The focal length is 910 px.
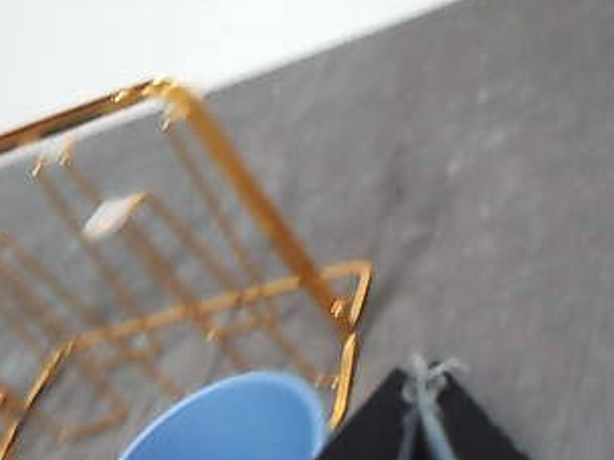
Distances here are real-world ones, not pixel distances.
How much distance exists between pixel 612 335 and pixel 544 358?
0.033 meters

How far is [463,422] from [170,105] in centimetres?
30.3

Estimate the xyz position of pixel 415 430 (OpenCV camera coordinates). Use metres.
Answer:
(0.013, 0.024, 0.108)

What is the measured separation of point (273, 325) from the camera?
52.9cm

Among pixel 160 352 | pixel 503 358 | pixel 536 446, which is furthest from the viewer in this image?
pixel 160 352

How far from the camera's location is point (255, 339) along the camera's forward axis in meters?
0.528

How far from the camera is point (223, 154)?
409mm

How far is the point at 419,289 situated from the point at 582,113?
0.160 meters

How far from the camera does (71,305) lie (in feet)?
2.189

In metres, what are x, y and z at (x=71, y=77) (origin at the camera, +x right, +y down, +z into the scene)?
(-0.222, -0.146, 0.909)

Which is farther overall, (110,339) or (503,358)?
(110,339)

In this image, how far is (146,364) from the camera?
0.561 meters

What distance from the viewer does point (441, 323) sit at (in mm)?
459

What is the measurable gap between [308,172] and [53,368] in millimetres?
210

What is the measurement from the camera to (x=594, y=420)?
1.199 feet

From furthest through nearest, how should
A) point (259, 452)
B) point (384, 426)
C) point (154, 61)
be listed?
1. point (154, 61)
2. point (259, 452)
3. point (384, 426)

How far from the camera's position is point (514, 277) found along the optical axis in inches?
18.04

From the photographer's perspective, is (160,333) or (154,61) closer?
(160,333)

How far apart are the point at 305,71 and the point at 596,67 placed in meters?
0.298

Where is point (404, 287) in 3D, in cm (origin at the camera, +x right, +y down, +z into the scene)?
(5.3, 3.2, 49.7)

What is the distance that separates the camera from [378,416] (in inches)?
4.34

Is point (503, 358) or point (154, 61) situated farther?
point (154, 61)

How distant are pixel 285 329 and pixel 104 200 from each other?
315mm
